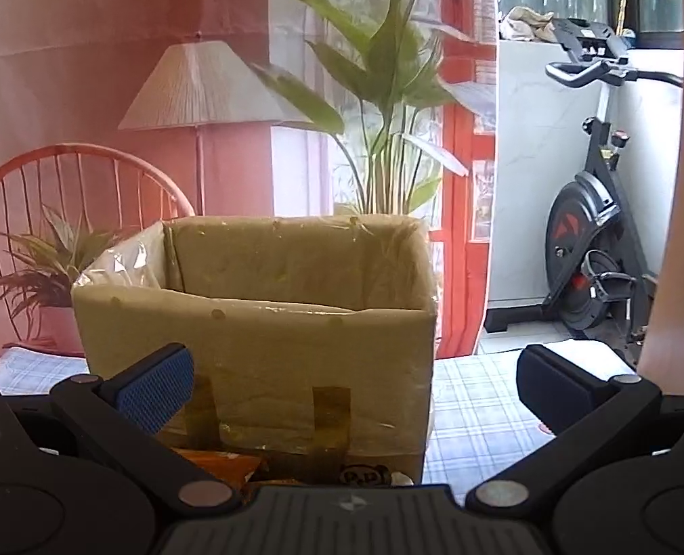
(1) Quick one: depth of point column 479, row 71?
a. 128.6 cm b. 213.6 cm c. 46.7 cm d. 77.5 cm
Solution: d
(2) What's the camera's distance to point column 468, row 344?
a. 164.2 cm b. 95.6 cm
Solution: b
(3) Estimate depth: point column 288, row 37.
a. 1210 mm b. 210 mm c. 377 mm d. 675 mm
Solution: d
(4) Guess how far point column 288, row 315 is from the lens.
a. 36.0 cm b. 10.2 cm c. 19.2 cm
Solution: a
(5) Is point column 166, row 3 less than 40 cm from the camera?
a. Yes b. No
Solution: b
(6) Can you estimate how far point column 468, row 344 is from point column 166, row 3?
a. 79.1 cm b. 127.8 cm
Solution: a
